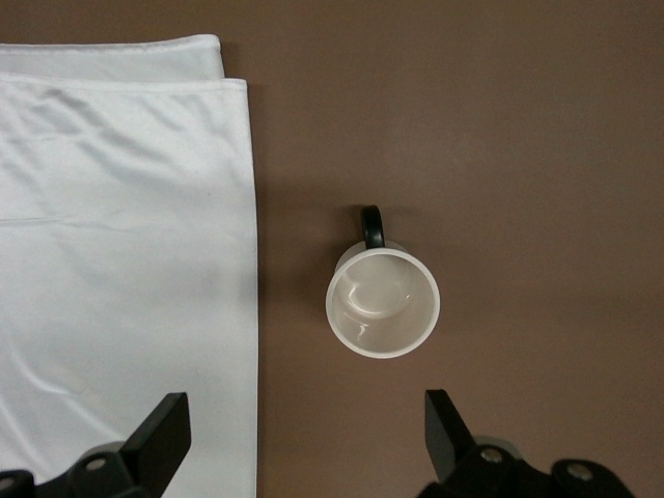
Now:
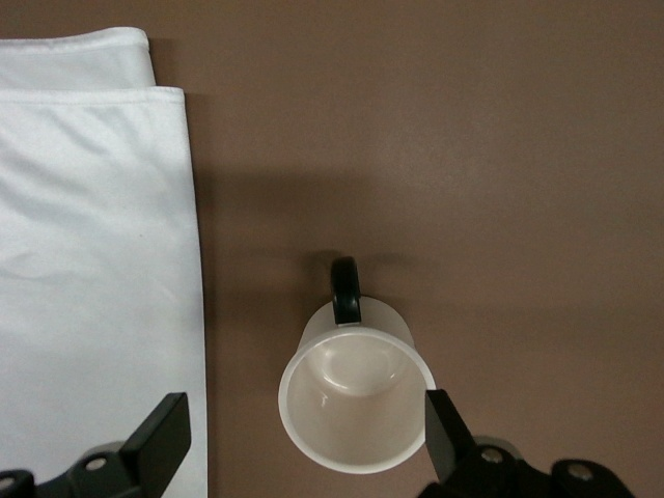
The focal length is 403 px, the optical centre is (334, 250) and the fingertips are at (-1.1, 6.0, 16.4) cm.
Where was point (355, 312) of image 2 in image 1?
[381, 240]
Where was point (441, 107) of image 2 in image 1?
[440, 94]
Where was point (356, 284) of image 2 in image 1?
[380, 224]
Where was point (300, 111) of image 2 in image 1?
[333, 98]
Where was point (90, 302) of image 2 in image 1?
[167, 247]
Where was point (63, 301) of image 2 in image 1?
[146, 247]
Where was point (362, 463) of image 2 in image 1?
[386, 351]
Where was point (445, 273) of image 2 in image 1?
[444, 220]
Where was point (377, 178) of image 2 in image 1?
[391, 149]
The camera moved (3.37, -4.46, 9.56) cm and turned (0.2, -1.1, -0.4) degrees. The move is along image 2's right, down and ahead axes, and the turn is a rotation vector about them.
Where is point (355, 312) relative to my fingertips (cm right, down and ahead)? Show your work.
Same point in image 1: (381, 240)
Lens distortion: small
Corrected for the turn = (381, 240) rotated by (-0.2, 1.1, 0.4) degrees = (389, 242)
Shift in y = 242 - 312 = -70 px
Pixels from centre = 242 - 250 = -8 px
Depth = (focal length * move down - pixels from centre * move ahead) / shift = (403 * (-4.46) - (-8) * 9.56) / (-70) = (-1797.38 - (-76.48)) / (-70) = -1720.9 / (-70) = 24.6 cm
Right of the camera = (x - centre x) * depth / focal length = (355 - 334) * 24.6 / 403 = 1.3 cm
Down from the camera = (y - centre y) * depth / focal length = (312 - 250) * 24.6 / 403 = 3.8 cm
Offset = (right, down, depth) - fingertips = (1.3, 3.8, 24.6) - (-1.1, 6.0, 16.4) = (2.4, -2.2, 8.2) cm
Between the fingers? no
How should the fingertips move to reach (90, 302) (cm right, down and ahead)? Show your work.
Same point in image 1: (167, 247)
Lens distortion: small
Corrected for the turn = (167, 247) rotated by (-0.2, 1.1, 0.4) degrees = (176, 247)
Shift in x = 176 - 90 = 86 px
Pixels from centre = 176 - 334 = -158 px
Depth = (focal length * move right - pixels from centre * move ahead) / shift = (403 * 3.37 - (-158) * 9.56) / 86 = (1358.11 - (-1510.48)) / 86 = 2868.59 / 86 = 33.4 cm
Right of the camera ≈ -20.4 cm
Down from the camera ≈ 4.3 cm
Offset = (right, down, depth) - fingertips = (-20.4, 4.3, 33.4) - (-1.1, 6.0, 16.4) = (-19.3, -1.7, 17.0) cm
Between the fingers? no
